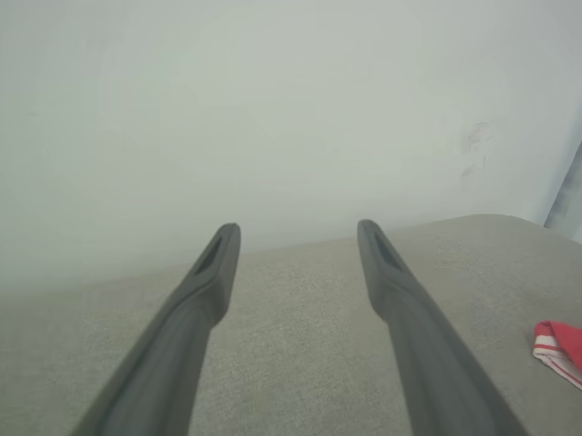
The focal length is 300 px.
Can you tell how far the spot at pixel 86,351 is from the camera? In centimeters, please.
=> ~25.8 centimetres
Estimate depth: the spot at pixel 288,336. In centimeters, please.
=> ~26.8 centimetres
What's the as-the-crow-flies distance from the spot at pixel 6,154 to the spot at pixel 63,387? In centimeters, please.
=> ~33.6 centimetres
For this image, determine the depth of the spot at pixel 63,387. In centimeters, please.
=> ~22.7 centimetres
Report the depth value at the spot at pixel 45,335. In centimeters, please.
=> ~27.6 centimetres
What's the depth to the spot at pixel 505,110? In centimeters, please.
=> ~67.4 centimetres
